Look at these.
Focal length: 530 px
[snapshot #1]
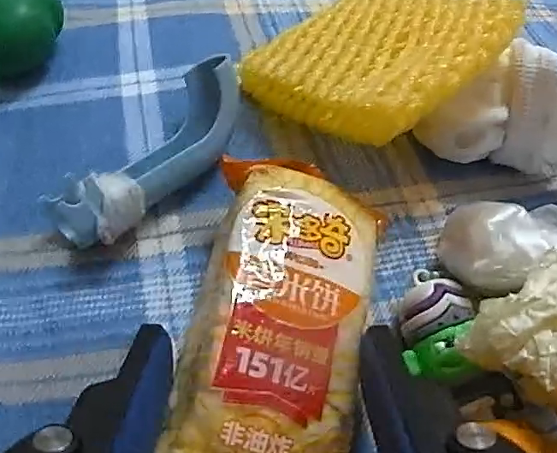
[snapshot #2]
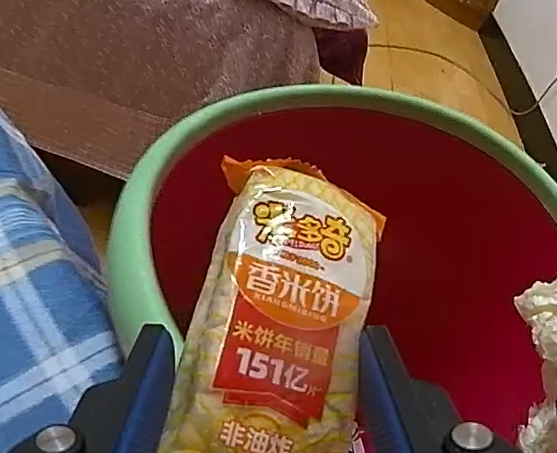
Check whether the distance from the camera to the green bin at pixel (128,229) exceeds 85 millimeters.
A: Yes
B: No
A
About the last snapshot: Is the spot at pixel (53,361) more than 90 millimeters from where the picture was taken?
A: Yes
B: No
A
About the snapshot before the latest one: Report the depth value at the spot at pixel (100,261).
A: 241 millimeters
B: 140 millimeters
B
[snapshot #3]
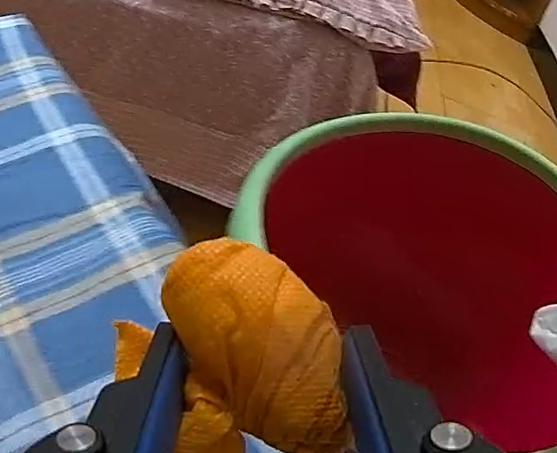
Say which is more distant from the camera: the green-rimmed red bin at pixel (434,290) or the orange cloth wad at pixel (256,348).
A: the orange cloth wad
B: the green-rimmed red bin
B
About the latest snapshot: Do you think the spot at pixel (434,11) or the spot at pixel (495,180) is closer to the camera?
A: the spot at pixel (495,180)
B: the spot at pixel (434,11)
A
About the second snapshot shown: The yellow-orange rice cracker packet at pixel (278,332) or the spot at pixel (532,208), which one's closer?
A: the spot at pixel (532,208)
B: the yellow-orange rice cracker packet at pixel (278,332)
B
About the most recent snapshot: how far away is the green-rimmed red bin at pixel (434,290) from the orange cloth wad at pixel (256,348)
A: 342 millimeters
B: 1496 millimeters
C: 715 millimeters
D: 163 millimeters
A
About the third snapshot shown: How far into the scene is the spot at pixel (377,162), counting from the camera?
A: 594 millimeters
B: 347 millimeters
B
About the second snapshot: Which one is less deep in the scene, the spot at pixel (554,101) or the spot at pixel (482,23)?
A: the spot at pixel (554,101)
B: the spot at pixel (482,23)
A
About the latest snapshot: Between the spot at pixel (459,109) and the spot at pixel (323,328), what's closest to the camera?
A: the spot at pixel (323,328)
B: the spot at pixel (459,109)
A
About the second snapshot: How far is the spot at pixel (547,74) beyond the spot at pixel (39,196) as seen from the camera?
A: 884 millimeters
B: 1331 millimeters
B
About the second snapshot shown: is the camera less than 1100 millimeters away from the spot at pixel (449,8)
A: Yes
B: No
B
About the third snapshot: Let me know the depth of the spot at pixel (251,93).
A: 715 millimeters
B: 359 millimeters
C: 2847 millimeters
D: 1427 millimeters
A
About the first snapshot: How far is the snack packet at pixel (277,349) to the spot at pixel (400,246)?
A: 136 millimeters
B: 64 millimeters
B
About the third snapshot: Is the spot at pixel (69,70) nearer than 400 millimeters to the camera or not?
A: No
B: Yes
A
